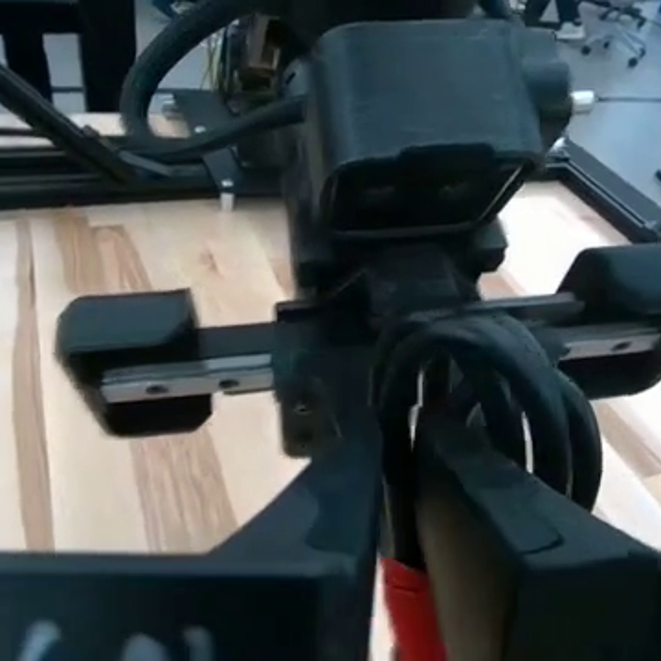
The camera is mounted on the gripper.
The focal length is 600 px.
- Distance of the red strap from the gripper fingertips?
A. 44 mm
B. 14 mm
C. 25 mm
D. 78 mm
- C
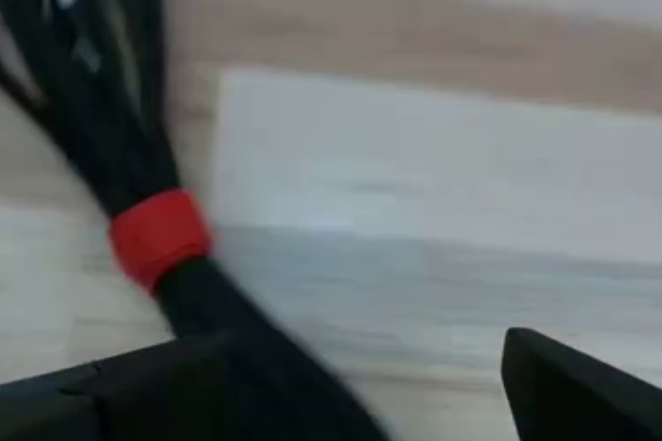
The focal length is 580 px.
- Distance of the red strap from the gripper fingertips?
A. 101 mm
B. 54 mm
- B
